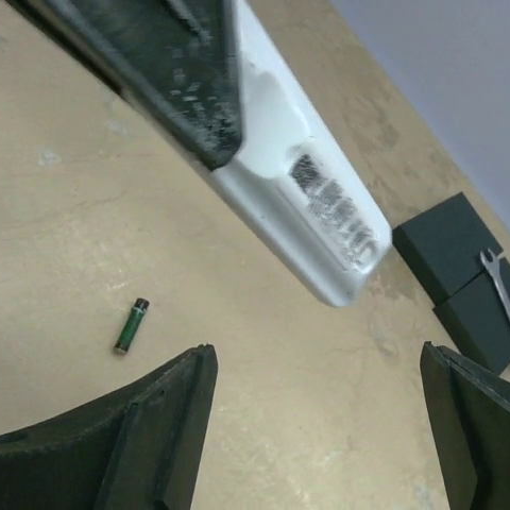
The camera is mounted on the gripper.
gripper pushed 30 cm where it points... still short of the green battery? no
Camera view: the green battery left or right of the gripper? left
